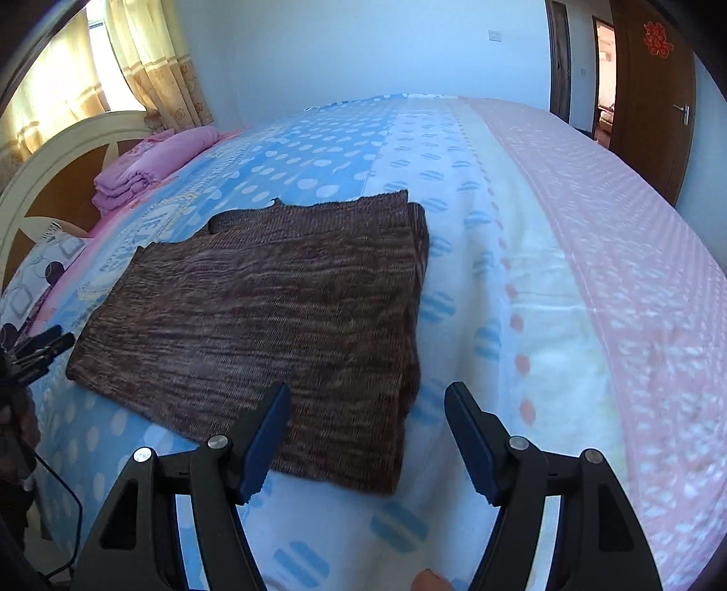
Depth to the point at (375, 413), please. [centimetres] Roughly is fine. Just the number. 14
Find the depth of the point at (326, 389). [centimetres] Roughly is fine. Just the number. 16
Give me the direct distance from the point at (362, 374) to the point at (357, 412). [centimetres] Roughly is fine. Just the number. 2
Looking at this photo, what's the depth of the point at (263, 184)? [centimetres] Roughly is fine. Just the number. 42
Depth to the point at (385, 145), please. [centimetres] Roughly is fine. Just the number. 43
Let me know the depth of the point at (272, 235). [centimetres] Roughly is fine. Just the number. 27
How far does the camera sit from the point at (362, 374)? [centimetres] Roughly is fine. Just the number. 16
